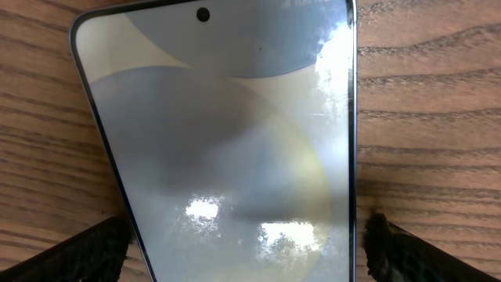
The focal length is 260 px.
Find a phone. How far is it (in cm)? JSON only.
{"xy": [220, 79], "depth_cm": 7.3}
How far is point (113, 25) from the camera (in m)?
0.071
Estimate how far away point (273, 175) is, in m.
0.083
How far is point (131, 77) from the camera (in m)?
0.075
